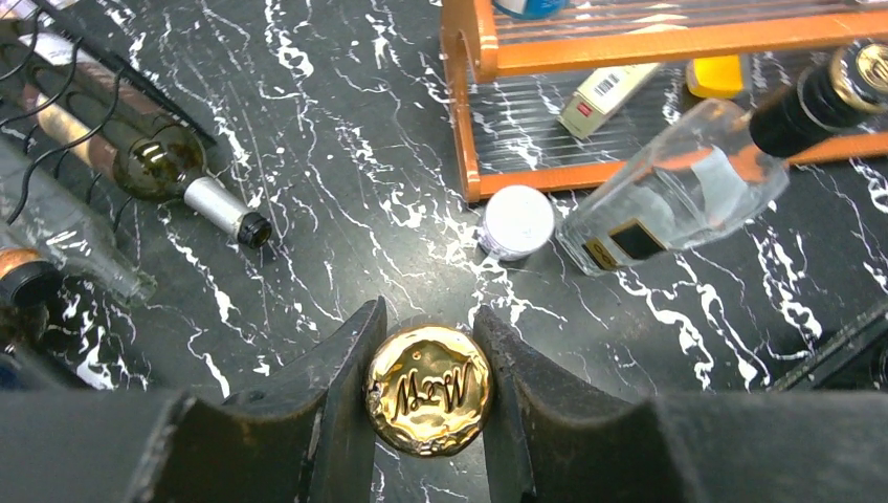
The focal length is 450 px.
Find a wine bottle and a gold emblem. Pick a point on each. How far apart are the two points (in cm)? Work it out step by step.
Wine bottle: pixel (146, 152), depth ~ 36.0 cm
Gold emblem: pixel (426, 390), depth ~ 9.9 cm
Difference in the image plane ~ 25.7 cm
Depth difference = 36.0 - 9.9 = 26.1 cm
Straight-line distance = sqrt(difference in the image plane**2 + depth difference**2) = sqrt(25.7**2 + 26.1**2) = 36.6 cm
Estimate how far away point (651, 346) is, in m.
0.419
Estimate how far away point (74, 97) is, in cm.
35.8
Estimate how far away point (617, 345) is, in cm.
41.8
